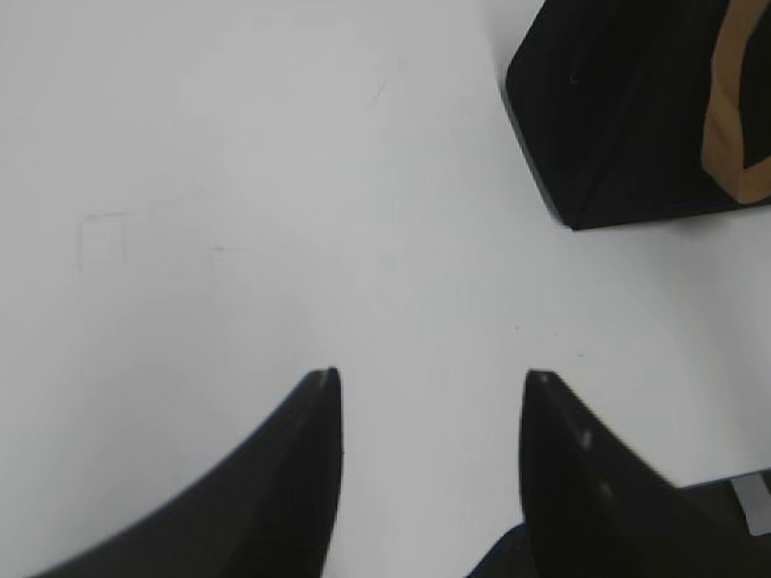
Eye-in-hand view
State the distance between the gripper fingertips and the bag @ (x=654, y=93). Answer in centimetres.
28.4 centimetres
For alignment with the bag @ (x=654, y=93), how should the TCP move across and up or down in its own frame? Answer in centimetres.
right 12.1 centimetres and up 2.7 centimetres
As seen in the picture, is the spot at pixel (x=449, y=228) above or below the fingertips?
above
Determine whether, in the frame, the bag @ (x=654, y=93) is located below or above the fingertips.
above
